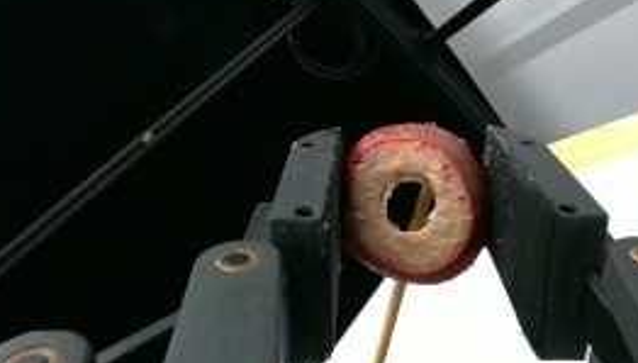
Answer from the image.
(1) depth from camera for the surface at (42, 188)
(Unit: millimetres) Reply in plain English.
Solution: From the lens, the surface at (42, 188) is about 1261 mm away.
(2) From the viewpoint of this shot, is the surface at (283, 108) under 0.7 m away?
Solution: No.
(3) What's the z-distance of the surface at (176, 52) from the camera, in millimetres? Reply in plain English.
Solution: The surface at (176, 52) has a depth from the camera of 1405 mm.
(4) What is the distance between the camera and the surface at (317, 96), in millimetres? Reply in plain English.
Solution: The surface at (317, 96) appears at a camera distance of 1546 mm.
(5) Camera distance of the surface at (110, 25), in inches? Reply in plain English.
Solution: The estimated depth of the surface at (110, 25) from the camera is 53.3 in.
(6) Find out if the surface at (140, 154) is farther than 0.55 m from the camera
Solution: Yes.
